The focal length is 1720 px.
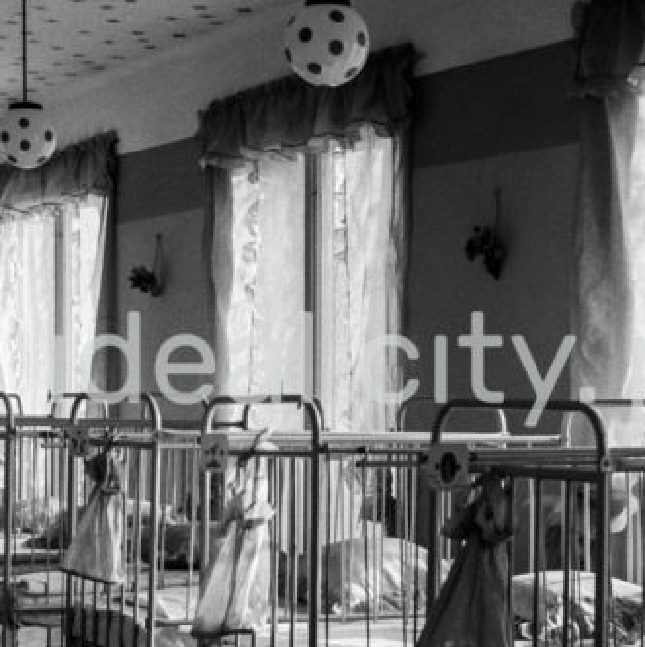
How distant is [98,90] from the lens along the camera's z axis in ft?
31.2

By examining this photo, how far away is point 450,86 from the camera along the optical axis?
671 cm

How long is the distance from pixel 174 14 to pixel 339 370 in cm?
183

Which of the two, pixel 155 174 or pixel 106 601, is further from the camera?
pixel 155 174

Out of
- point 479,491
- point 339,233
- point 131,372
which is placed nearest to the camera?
point 479,491

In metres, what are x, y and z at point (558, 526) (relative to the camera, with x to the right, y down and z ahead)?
(0.82, 0.71, 5.96)

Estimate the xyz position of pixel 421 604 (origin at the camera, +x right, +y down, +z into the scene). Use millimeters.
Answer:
(306, 872, 5287)

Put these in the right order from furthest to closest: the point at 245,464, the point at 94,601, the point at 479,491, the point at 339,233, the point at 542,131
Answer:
the point at 339,233 → the point at 542,131 → the point at 94,601 → the point at 245,464 → the point at 479,491

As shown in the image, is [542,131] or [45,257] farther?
[45,257]

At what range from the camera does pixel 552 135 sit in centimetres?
620

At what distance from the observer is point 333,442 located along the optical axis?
521 centimetres

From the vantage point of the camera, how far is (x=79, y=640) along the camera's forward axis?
4.95m

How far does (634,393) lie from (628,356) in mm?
129

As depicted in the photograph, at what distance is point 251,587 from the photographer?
13.3 ft

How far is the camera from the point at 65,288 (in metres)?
9.98

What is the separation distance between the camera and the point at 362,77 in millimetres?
7056

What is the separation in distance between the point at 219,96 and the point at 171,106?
54 centimetres

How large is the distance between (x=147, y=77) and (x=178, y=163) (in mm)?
601

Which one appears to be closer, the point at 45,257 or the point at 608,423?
the point at 608,423

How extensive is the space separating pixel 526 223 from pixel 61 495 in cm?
198

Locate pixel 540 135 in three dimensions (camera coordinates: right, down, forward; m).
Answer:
(0.80, -0.68, 6.26)

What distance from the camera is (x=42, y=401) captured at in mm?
10073

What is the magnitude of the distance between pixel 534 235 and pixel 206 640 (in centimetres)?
264
